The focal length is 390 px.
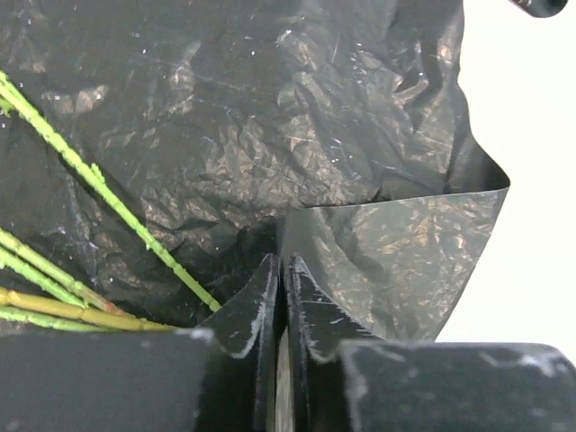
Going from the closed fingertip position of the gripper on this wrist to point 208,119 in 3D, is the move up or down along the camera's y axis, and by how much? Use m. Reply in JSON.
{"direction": "up", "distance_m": 0.071}

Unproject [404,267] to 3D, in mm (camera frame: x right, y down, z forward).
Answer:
(68, 30, 229)

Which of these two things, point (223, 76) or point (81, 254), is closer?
point (81, 254)

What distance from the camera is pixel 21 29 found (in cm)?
18.2

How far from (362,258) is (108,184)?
0.14 m

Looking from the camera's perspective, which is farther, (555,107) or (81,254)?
(555,107)

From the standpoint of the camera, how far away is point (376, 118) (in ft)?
0.81

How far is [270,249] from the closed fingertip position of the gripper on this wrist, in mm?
67

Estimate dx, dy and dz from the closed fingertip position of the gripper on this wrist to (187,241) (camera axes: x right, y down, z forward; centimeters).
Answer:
(-5.0, -0.6, 5.1)

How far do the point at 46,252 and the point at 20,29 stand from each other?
0.11m

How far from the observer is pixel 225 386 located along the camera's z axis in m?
0.04

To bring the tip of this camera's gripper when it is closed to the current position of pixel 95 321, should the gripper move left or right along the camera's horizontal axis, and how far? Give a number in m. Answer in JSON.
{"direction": "left", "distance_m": 0.082}

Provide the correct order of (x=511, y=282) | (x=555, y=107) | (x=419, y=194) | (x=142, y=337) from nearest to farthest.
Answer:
(x=142, y=337) → (x=419, y=194) → (x=511, y=282) → (x=555, y=107)

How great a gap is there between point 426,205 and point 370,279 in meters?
0.06

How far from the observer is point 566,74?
32.1cm

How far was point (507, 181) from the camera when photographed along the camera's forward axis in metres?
0.26

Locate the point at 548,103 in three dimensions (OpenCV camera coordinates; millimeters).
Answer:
(208, -90, 311)

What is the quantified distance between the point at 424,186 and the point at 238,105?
131mm

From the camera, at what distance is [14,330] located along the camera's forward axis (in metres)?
0.17

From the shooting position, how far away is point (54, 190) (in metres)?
0.18

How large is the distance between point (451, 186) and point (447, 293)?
0.242 feet

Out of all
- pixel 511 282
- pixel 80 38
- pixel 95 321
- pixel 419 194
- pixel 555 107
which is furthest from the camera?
pixel 555 107

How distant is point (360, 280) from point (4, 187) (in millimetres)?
186

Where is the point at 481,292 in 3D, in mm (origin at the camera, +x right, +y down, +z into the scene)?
(133, 52, 269)

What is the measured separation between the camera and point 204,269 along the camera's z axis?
20.2cm

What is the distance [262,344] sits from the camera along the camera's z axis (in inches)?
2.83

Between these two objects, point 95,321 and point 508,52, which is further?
point 508,52
